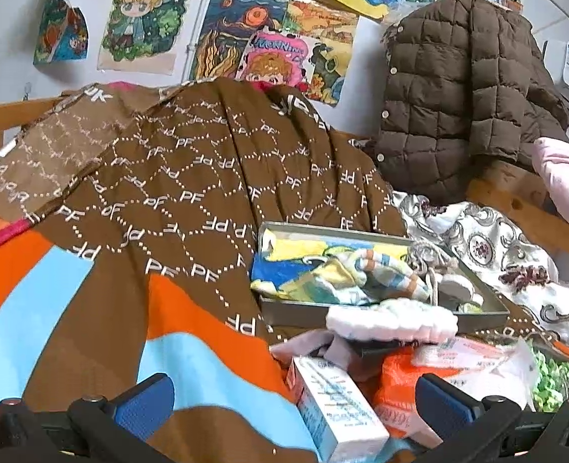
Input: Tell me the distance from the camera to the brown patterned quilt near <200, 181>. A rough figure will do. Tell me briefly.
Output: Roughly 23 inches from the viewpoint.
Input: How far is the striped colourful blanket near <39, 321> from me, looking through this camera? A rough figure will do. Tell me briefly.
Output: 9 inches from the camera.
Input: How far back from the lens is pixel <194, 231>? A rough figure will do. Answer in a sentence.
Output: It's roughly 19 inches from the lens.
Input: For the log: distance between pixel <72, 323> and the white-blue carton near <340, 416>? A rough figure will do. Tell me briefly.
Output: About 9 inches apart.
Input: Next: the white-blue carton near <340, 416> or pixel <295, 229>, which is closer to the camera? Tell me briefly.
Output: The white-blue carton near <340, 416>.
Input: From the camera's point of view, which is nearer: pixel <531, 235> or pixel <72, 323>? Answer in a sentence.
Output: The closer one is pixel <72, 323>.
